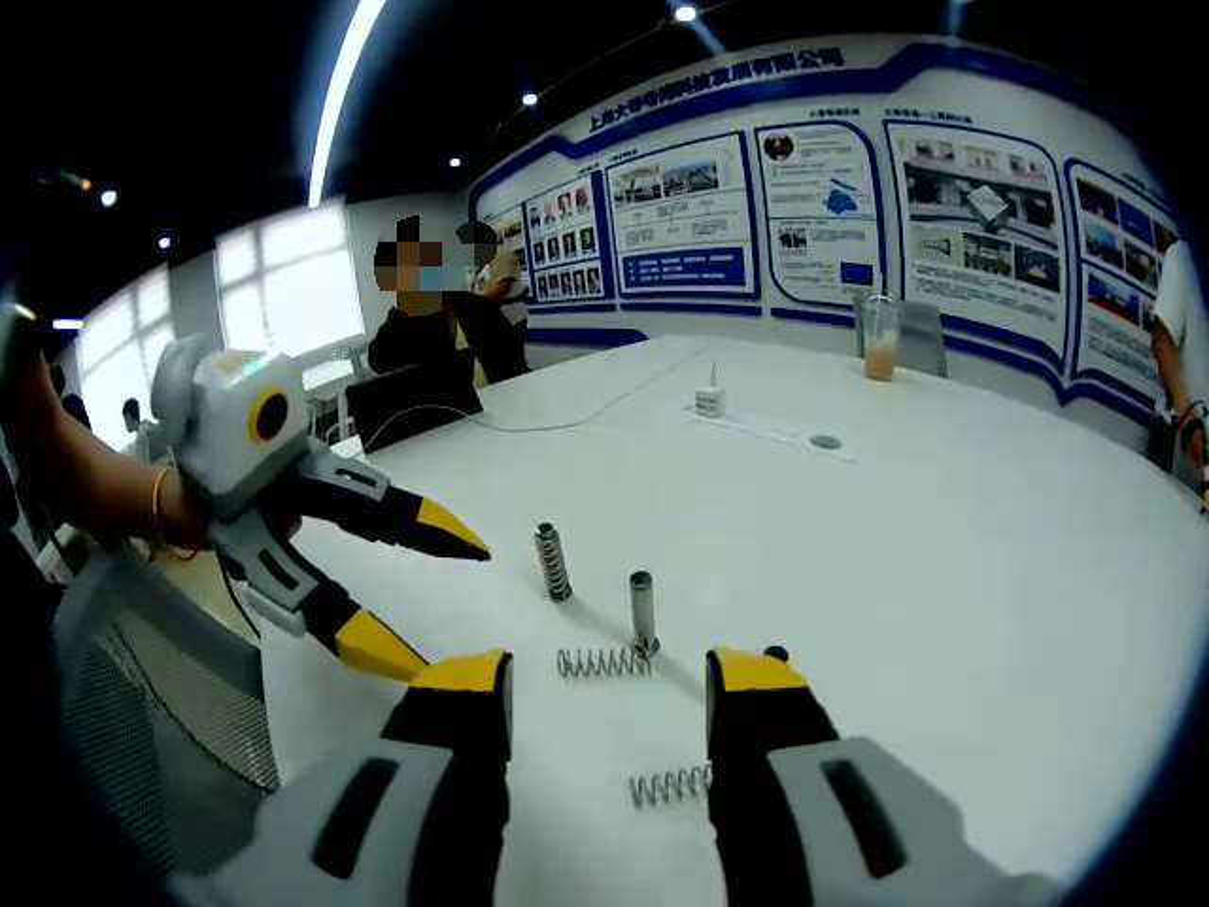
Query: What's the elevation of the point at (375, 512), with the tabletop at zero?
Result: about 0.100 metres
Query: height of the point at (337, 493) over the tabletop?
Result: about 0.116 metres
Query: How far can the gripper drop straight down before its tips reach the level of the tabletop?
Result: about 0.085 metres
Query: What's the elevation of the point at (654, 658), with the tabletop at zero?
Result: about 0.000 metres
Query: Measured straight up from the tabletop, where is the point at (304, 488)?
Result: about 0.125 metres
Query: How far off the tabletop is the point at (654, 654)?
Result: about 0.000 metres
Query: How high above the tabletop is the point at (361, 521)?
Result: about 0.097 metres
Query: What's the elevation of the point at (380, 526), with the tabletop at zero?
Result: about 0.092 metres
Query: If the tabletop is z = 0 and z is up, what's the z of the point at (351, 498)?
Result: about 0.112 metres
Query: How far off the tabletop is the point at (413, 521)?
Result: about 0.090 metres
